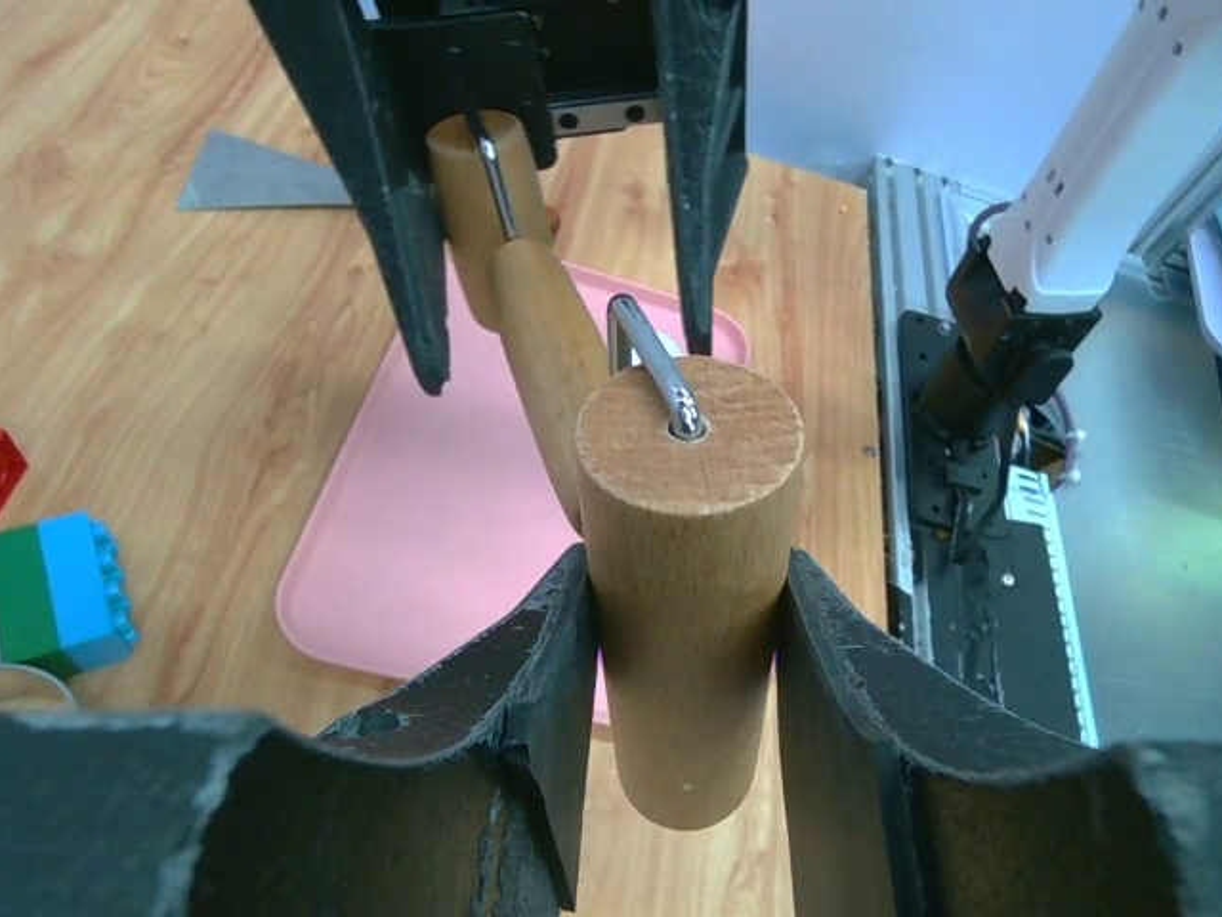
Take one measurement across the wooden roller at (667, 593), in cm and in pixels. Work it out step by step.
Physical size ≈ 2.7 cm
Endpoints: (594, 593), (779, 593)
Apparent size = 779 − 594 = 185 px
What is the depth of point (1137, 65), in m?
0.377
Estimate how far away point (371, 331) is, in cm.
51.0
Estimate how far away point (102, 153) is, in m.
0.525
